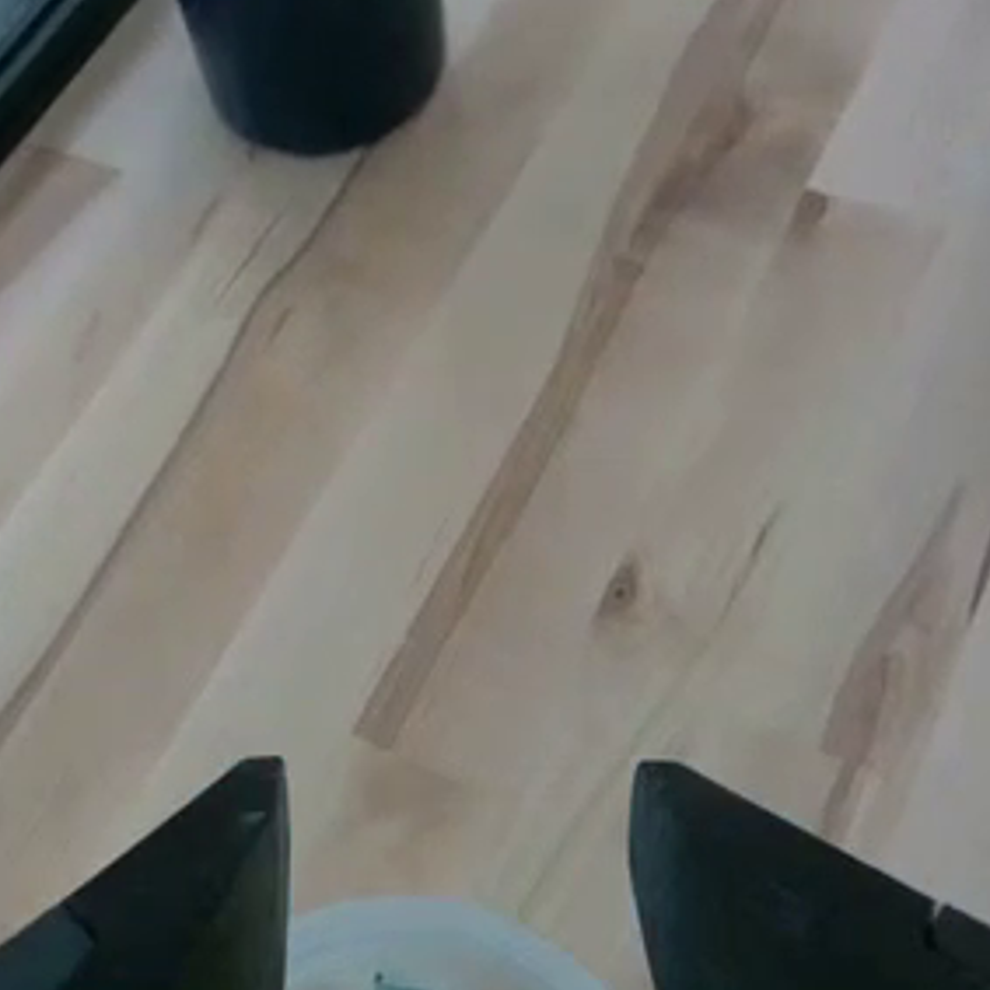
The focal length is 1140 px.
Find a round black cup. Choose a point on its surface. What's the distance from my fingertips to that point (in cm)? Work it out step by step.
Where the fingertips would meet: at (464, 811), depth ~ 11.0 cm
Round black cup: at (316, 40), depth ~ 35.6 cm
Ahead = object depth - fingertip depth = 35.6 - 11.0 = 24.6 cm
Right of the fingertips ~ -2.4 cm
Down from the fingertips ~ -20.0 cm
Total distance = sqrt(ahead**2 + right**2 + down**2) = sqrt(24.6**2 + (-2.4)**2 + (-20.0)**2) = 31.8 cm
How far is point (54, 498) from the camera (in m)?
0.35
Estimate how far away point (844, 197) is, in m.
0.35
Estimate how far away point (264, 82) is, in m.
0.37
